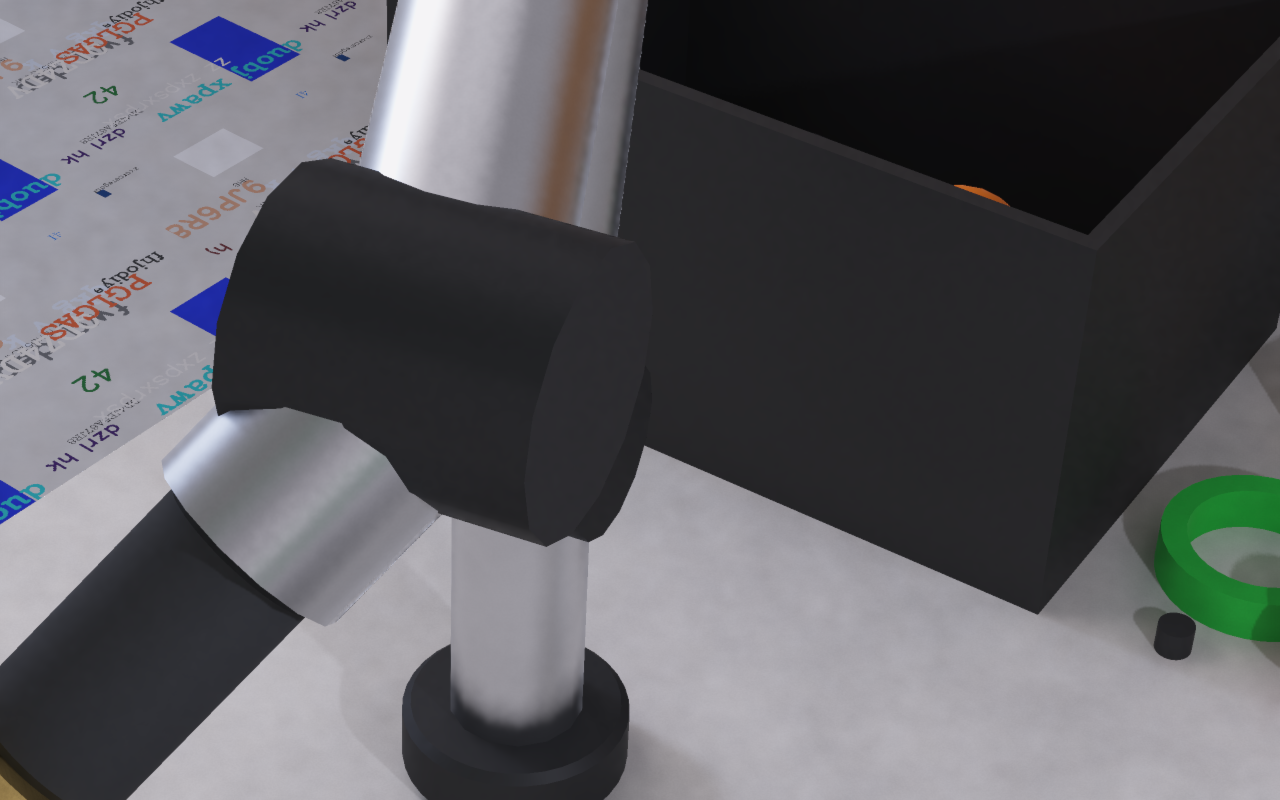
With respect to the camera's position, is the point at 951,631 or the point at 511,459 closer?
the point at 511,459

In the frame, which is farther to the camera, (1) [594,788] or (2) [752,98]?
(2) [752,98]

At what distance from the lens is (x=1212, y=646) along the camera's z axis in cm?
149.1

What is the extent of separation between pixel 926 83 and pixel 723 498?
1.050 feet

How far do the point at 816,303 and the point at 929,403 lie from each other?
0.242 feet

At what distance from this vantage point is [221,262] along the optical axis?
306.9 cm

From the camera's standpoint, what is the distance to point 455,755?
135.7cm

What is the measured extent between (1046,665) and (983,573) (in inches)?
2.44

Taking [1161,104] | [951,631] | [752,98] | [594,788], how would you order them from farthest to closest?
[752,98] → [1161,104] → [951,631] → [594,788]

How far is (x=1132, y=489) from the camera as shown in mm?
1571

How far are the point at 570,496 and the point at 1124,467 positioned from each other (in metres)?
0.816

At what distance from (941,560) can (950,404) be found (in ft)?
0.316

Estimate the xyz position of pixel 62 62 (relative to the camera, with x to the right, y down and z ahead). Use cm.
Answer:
(-64.3, -37.6, 336.4)

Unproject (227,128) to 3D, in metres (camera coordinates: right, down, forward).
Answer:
(-0.447, -0.294, 3.270)

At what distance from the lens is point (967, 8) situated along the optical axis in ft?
5.593

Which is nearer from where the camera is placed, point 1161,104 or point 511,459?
point 511,459

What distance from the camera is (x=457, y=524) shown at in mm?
1307

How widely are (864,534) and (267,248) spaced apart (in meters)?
0.826

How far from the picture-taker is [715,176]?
147.6cm

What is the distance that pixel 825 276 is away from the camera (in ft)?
4.820

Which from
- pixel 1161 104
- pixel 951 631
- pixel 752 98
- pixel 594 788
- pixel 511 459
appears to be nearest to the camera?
pixel 511 459

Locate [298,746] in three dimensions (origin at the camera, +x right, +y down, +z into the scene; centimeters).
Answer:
(-15.9, 16.2, 140.8)

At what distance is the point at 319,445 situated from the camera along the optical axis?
2.452ft
